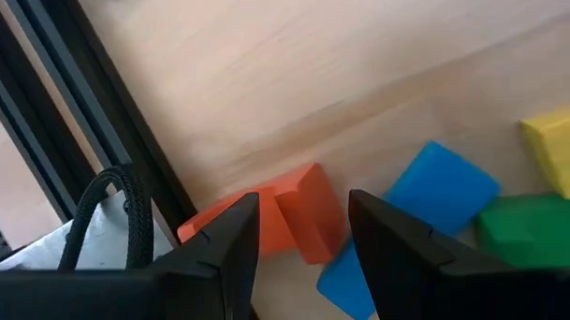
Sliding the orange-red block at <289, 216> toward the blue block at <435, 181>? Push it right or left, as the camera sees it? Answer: Right.
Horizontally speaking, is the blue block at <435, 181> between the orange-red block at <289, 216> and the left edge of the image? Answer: No.
